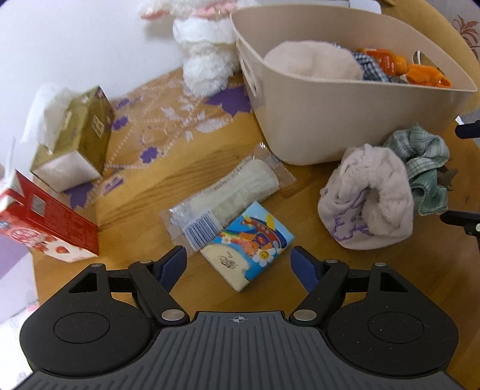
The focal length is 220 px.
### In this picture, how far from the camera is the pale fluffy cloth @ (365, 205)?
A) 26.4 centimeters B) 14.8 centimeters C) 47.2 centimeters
B

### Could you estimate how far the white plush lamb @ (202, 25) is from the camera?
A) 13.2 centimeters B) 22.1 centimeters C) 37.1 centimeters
B

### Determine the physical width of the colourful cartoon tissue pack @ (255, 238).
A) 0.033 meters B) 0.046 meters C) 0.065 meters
C

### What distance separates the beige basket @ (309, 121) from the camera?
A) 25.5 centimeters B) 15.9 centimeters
B

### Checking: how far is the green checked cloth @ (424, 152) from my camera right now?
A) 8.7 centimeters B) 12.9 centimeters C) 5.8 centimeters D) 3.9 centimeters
B

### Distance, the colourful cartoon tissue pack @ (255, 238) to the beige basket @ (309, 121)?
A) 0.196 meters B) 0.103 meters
B

